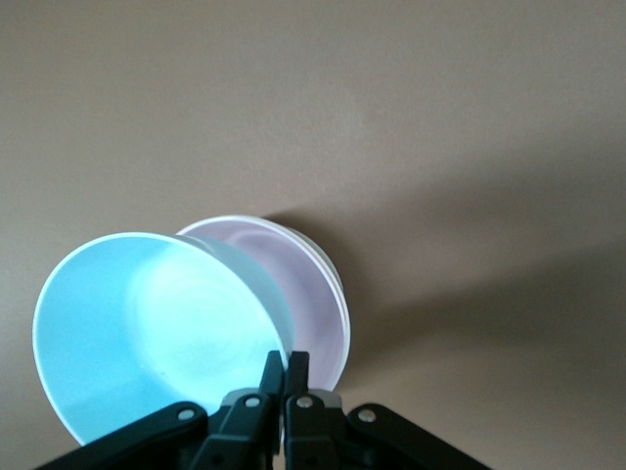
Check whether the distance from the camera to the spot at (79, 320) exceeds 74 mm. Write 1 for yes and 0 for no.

1

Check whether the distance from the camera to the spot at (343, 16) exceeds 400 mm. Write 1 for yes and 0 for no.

0

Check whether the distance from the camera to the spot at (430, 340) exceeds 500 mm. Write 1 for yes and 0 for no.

0

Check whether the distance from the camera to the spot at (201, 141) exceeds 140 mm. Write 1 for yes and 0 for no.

1

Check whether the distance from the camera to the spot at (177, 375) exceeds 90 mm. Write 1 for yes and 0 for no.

1

